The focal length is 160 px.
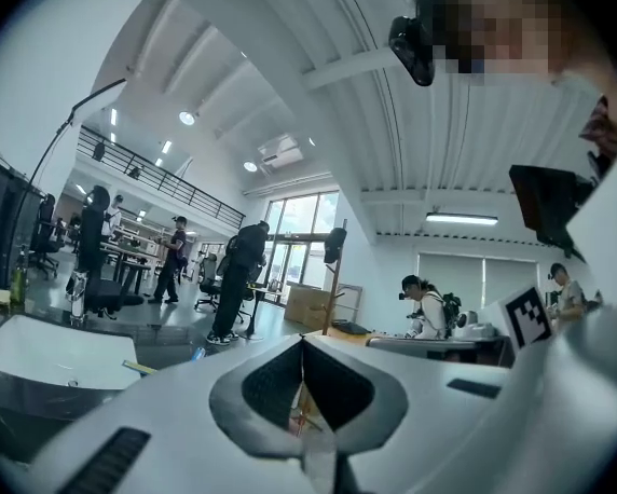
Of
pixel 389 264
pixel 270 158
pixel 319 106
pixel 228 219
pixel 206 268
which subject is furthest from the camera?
pixel 228 219

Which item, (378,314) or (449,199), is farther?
(378,314)

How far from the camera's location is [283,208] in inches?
257.88

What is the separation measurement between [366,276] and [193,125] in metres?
8.066

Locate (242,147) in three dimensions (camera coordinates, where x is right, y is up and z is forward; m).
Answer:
(-2.640, 4.089, 5.771)

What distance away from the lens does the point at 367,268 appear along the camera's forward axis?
411.1 centimetres

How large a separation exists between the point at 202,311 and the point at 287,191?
515.6 centimetres

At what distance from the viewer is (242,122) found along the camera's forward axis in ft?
15.574

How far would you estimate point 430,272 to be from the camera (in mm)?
3485

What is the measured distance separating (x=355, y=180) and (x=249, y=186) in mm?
6271

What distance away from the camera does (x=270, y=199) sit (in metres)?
6.815

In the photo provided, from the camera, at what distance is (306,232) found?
5662mm

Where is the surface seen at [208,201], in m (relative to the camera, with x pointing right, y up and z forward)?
(-4.013, 1.901, 5.847)

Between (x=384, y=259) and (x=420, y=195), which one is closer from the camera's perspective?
(x=420, y=195)

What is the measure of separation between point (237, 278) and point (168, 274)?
1.684 m

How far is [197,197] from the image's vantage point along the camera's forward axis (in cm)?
551.9

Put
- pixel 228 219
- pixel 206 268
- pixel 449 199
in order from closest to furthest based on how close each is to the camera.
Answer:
1. pixel 449 199
2. pixel 206 268
3. pixel 228 219

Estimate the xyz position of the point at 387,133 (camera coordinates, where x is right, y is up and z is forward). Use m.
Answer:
(0.895, 1.283, 1.542)

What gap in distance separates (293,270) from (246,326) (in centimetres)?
309.1

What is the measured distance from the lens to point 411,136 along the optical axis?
4.941 feet

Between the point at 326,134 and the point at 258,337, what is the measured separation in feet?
9.140

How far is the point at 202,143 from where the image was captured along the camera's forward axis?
5.264 metres

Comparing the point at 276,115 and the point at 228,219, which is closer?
the point at 276,115
